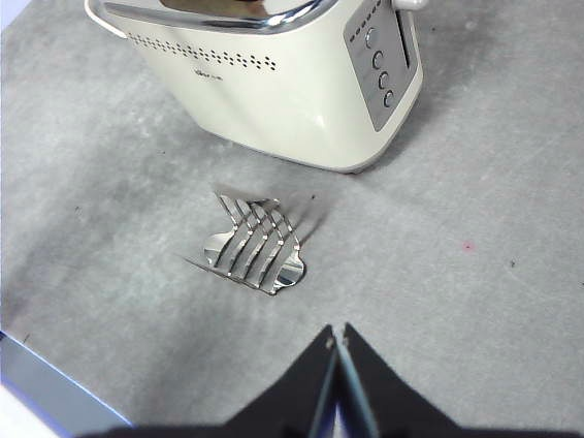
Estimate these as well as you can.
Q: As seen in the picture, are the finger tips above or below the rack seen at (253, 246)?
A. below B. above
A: A
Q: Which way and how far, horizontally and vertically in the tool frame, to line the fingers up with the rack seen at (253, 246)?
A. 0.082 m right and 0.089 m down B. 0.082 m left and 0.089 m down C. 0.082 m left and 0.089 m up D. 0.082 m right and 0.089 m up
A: B
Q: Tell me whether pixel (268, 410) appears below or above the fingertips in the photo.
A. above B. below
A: B
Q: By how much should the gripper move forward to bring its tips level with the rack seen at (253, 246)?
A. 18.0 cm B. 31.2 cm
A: B
